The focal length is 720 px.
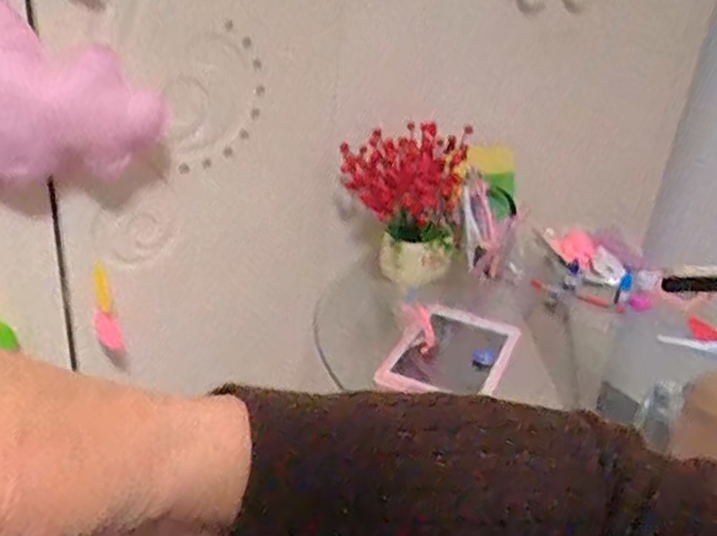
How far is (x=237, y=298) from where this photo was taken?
42.89 inches

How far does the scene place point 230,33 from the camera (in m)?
0.950

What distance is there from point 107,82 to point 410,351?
0.483m

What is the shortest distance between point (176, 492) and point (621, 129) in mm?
845

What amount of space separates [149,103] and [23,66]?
0.133m

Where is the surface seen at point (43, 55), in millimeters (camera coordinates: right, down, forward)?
(-330, -222, 770)

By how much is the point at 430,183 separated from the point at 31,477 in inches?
38.42

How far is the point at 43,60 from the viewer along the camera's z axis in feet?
2.530

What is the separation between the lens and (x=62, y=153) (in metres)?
0.820

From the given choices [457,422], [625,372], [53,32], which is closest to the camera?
[457,422]

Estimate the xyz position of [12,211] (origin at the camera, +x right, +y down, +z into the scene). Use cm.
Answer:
(-41.5, -6.7, 87.8)

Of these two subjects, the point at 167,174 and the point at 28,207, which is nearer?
the point at 28,207

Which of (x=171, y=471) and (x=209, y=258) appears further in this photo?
(x=209, y=258)

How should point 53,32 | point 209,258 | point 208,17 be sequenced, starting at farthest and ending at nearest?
point 209,258 → point 208,17 → point 53,32

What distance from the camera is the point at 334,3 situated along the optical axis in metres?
1.047

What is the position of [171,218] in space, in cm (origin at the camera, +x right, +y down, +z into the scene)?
(-26.1, -6.8, 101.3)

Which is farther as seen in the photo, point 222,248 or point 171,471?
point 222,248

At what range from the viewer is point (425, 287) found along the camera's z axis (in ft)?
3.664

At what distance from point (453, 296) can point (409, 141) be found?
9.81 inches

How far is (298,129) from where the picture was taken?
1.124m

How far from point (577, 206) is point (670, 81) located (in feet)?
1.744

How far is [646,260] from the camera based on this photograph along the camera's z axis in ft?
3.917

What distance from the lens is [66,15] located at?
2.658ft
